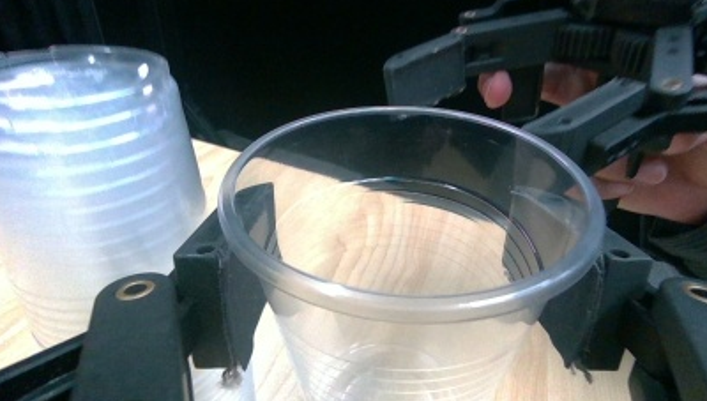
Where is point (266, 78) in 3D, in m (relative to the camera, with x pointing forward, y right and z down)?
(1.298, -0.296, -0.412)

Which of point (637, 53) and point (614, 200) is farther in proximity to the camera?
point (614, 200)

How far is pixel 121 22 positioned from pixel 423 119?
133.7 centimetres

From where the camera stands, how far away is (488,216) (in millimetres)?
111

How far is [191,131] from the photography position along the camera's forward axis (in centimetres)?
143.6

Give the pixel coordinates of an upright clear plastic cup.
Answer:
(407, 218)

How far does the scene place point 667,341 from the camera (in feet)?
0.197

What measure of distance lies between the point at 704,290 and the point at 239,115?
4.995 ft

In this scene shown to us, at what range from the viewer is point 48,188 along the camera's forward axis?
86mm

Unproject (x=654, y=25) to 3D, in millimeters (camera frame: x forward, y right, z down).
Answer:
(140, 111, -65)

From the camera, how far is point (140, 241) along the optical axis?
0.102m

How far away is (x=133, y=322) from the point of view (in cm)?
6.2

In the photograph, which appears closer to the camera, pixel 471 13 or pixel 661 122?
pixel 661 122

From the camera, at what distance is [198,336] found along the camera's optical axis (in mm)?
78

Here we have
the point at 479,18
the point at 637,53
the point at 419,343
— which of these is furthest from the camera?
the point at 479,18

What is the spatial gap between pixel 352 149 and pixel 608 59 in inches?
4.65

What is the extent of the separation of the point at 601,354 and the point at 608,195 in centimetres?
13.0

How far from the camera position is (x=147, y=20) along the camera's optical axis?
3.831 feet
